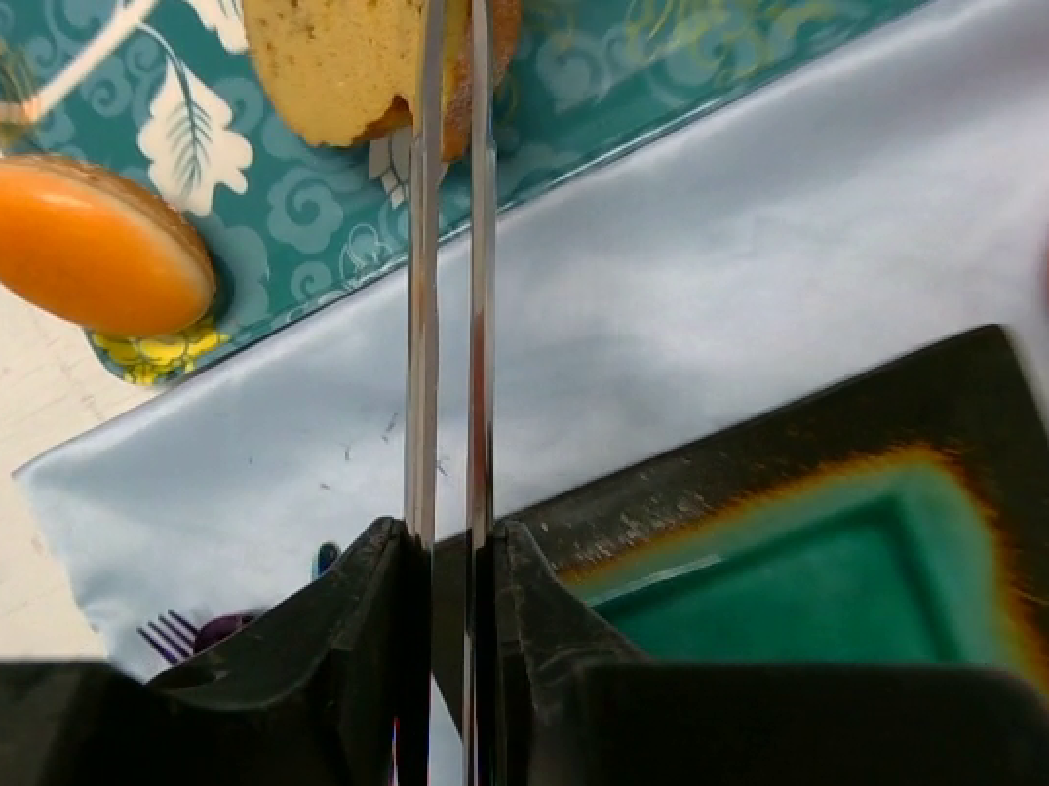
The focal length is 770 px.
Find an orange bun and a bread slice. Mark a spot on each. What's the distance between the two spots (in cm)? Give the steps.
Orange bun: pixel (82, 244), depth ≈ 24.2 cm
Bread slice: pixel (340, 53), depth ≈ 23.4 cm
Gap in the image plane ≈ 10.1 cm
Depth gap = 24.2 - 23.4 = 0.8 cm
Distance = sqrt(gap in the image plane^2 + depth gap^2) = sqrt(10.1^2 + 0.8^2) = 10.1 cm
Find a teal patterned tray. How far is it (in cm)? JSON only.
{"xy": [708, 53], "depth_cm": 24.9}
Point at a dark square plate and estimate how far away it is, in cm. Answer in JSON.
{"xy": [786, 562], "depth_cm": 25.4}
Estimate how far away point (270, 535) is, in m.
0.293
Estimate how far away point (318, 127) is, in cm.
24.5
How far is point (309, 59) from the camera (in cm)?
23.8
